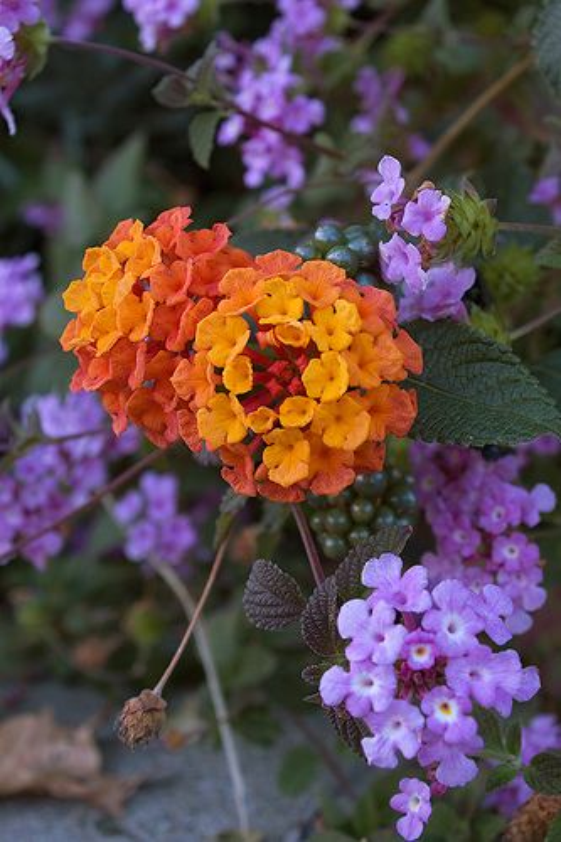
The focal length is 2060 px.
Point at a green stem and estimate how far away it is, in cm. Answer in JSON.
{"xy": [186, 76], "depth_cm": 38.7}
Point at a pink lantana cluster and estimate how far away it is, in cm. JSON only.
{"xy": [482, 522], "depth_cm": 36.2}
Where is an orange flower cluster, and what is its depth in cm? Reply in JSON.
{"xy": [243, 356], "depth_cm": 31.1}
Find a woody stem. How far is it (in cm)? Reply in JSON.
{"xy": [194, 617], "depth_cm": 33.9}
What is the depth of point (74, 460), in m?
0.442
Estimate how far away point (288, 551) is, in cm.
47.7
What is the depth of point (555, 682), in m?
0.440
